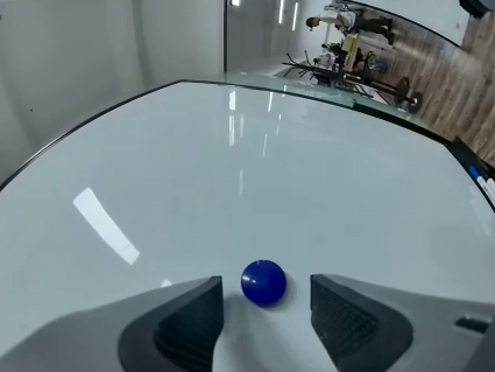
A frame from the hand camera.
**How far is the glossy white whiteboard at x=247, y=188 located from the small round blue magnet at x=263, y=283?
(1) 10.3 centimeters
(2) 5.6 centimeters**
(1)

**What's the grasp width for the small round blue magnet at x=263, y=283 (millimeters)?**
30 millimeters

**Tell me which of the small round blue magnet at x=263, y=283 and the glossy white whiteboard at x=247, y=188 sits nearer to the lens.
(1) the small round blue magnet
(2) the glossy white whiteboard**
(1)

